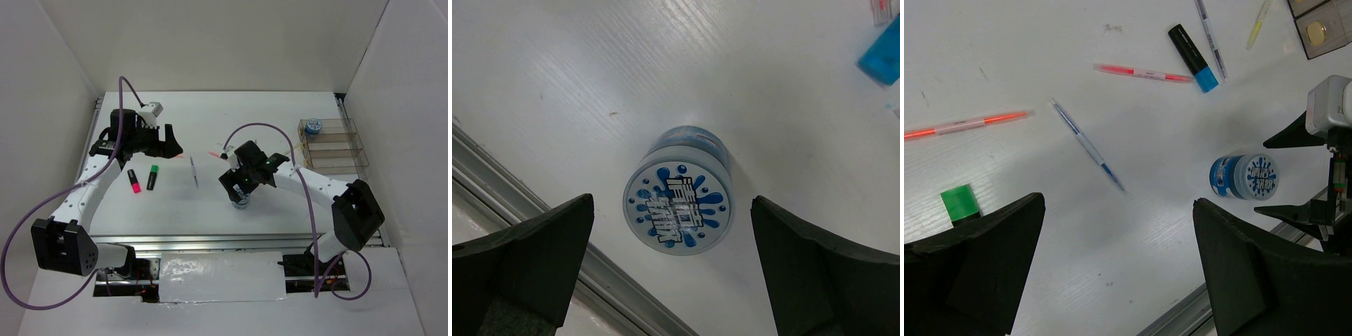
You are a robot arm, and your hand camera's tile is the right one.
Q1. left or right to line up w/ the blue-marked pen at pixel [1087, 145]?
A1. left

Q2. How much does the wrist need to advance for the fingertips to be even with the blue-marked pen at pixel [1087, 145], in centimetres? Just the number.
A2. 16.1

